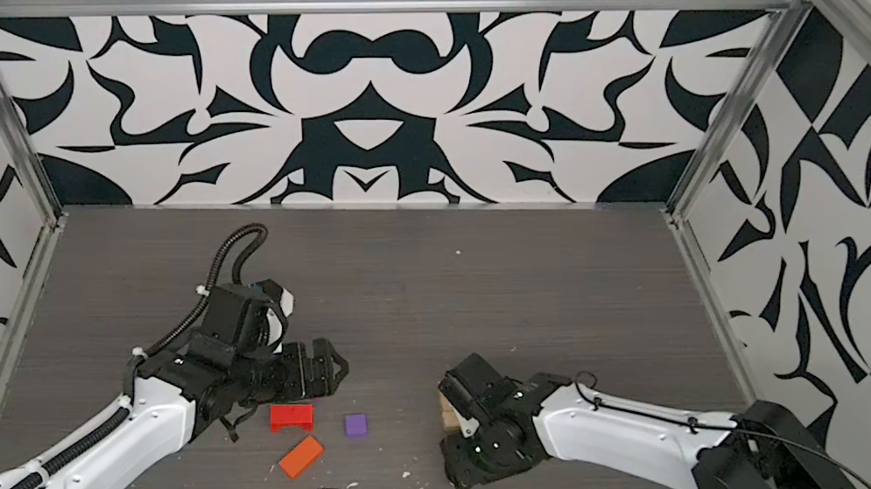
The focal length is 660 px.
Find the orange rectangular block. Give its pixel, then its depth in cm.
(307, 450), 92.4 cm
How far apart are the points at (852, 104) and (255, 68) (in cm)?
83.9
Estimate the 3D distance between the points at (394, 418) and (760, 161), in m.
0.71
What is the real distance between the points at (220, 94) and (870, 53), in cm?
89.5
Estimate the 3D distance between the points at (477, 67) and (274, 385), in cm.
62.3
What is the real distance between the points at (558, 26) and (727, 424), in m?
0.70
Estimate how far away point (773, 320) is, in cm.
101.9
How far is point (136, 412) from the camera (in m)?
0.56
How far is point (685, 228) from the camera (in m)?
1.27
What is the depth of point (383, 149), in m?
1.18
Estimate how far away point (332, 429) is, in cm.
95.2
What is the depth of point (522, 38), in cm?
102.0
